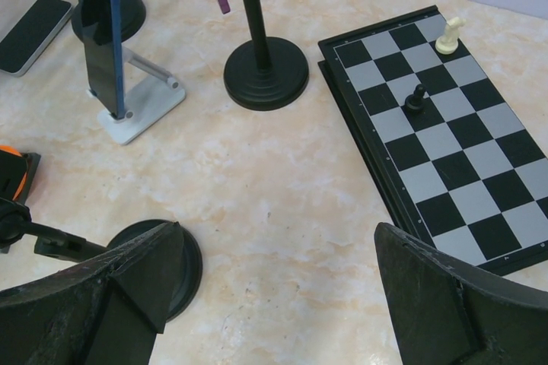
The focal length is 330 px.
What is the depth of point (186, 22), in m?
0.49
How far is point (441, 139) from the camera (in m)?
0.34
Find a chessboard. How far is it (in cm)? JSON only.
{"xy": [478, 197], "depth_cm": 31.6}
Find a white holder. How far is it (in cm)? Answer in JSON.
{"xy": [155, 95], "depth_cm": 43.9}
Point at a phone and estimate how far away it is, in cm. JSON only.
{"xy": [19, 49], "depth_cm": 49.0}
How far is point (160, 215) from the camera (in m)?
0.38
